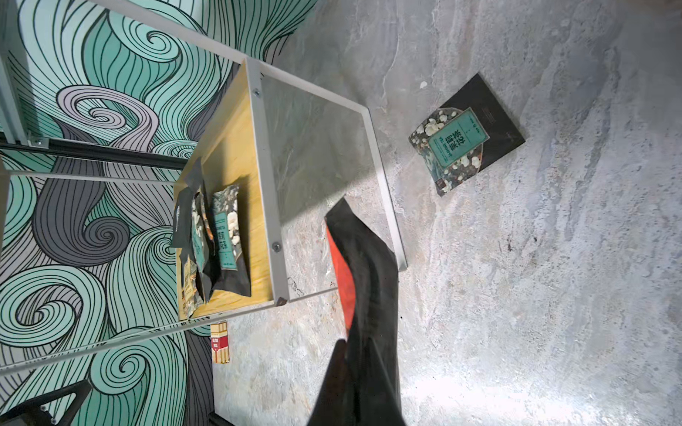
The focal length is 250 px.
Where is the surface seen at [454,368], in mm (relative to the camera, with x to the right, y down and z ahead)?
(114, 145, 246)

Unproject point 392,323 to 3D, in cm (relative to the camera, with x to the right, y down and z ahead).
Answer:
(2.3, 4.5, 11.0)

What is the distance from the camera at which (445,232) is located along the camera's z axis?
24.9 centimetres

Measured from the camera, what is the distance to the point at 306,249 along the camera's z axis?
1.376ft

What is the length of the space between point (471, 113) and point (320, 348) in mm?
364

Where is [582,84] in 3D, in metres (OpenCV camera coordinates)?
(0.177, -0.088, 0.174)

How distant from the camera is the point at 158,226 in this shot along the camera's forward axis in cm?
79.3

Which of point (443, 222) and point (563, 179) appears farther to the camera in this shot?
point (443, 222)

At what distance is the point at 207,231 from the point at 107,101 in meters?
0.611

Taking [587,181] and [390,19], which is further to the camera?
[390,19]

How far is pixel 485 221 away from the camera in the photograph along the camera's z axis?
0.733 ft

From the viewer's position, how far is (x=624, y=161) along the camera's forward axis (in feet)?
0.525

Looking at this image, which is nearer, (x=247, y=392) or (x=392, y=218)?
(x=392, y=218)

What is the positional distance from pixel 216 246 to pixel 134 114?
2.069 feet

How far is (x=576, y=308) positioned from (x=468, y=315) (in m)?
0.081

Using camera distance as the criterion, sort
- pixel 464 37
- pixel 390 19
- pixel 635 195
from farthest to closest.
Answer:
1. pixel 390 19
2. pixel 464 37
3. pixel 635 195

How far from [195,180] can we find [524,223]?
31.3 centimetres

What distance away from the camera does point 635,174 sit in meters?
0.156

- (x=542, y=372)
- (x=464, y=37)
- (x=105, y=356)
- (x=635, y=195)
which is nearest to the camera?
(x=635, y=195)

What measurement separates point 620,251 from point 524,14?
187mm

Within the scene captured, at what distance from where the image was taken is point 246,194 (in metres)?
0.209

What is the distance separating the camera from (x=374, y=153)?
314mm

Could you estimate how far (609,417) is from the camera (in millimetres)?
172
